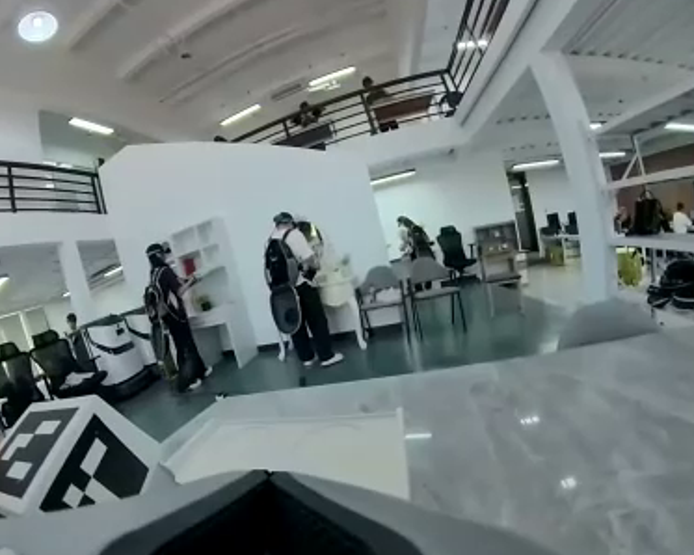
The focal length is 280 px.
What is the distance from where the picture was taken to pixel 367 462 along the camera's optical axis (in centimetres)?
21.0

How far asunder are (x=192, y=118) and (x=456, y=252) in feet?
23.192

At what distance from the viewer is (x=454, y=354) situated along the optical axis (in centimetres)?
235.8

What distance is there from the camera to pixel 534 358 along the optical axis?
50.2 centimetres

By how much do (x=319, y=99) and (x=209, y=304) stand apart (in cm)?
597.2

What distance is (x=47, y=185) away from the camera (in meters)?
2.723

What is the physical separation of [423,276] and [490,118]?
2365mm

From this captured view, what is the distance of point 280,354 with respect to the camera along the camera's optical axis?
119.49 inches

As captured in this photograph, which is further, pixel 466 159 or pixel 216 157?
pixel 466 159

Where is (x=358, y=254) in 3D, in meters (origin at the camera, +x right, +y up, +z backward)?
(0.129, 0.265, -3.280)

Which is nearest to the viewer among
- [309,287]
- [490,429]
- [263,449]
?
[263,449]

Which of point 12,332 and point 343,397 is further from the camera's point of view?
point 12,332

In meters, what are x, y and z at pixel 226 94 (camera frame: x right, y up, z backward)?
(-2.708, 4.716, -6.189)

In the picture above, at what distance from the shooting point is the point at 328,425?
10.91 inches

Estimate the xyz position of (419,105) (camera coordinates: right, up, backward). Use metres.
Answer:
(1.270, 2.817, -4.524)

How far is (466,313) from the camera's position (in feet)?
11.197

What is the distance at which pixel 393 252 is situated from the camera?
518.4 cm

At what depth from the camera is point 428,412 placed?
1.329ft

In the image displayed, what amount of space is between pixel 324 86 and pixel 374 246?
5601mm

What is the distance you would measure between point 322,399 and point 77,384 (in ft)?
10.101

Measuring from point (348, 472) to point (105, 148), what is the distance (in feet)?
25.465

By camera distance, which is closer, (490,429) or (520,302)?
(490,429)

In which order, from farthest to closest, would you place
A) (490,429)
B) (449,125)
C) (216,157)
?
(449,125)
(216,157)
(490,429)
